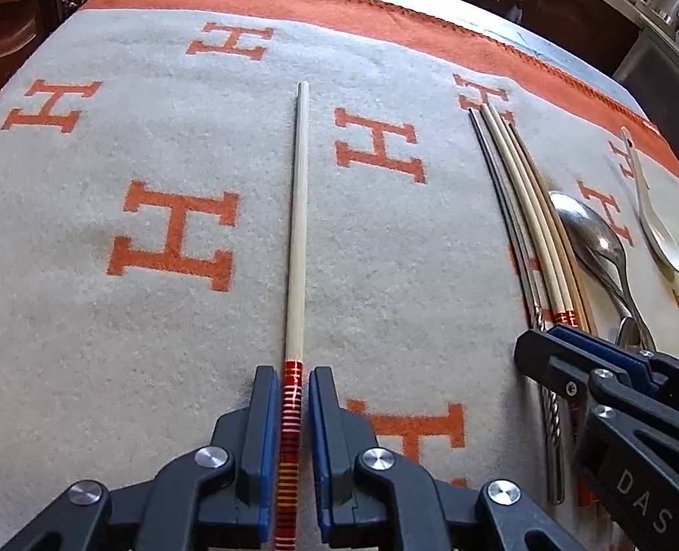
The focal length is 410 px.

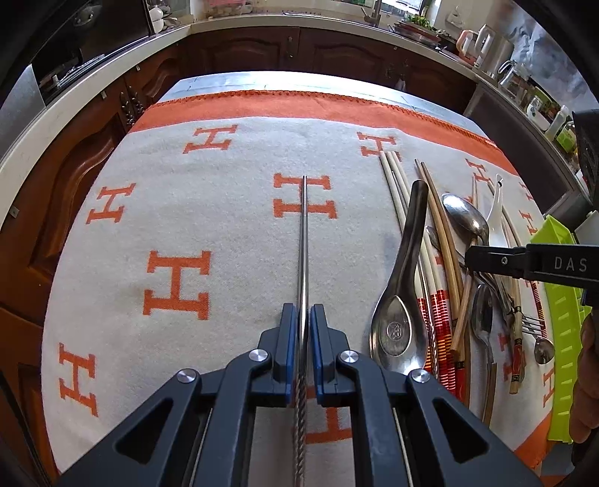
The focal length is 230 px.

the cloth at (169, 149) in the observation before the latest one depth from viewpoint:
162 millimeters
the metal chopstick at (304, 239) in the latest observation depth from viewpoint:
151 millimeters
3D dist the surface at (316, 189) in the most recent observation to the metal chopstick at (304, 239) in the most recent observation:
48 millimeters
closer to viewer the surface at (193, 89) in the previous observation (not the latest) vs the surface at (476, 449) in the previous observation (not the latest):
The surface at (476, 449) in the previous observation (not the latest)
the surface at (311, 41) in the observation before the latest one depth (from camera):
235 millimeters
